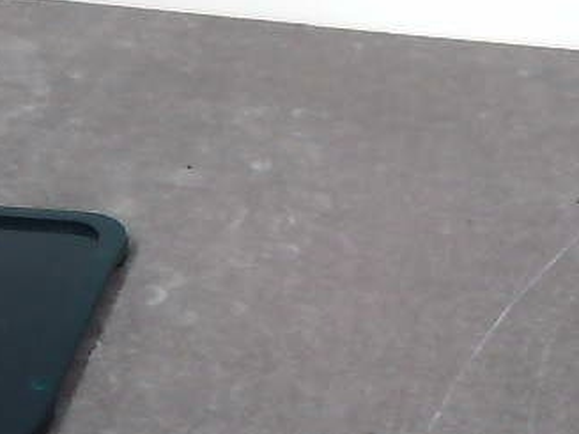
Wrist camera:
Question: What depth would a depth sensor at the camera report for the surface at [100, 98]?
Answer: 53.4 centimetres

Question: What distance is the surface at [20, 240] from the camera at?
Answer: 37.6 centimetres

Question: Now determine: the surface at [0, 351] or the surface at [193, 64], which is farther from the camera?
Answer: the surface at [193, 64]

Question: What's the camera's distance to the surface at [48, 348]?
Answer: 30.9 centimetres

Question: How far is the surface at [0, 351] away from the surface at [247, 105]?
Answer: 27.8 centimetres

